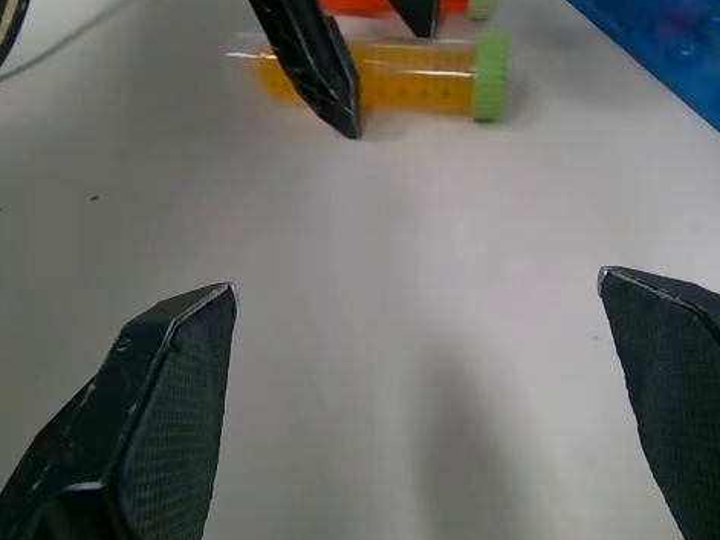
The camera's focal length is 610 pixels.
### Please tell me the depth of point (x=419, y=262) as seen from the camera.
About 0.197 m

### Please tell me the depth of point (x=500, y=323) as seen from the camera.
About 0.181 m

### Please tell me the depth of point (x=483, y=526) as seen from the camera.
About 0.146 m

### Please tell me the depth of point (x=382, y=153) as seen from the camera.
About 0.231 m

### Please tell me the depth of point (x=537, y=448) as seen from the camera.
About 0.158 m

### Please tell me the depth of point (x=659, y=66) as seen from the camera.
About 0.258 m

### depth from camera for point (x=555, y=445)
About 0.158 m

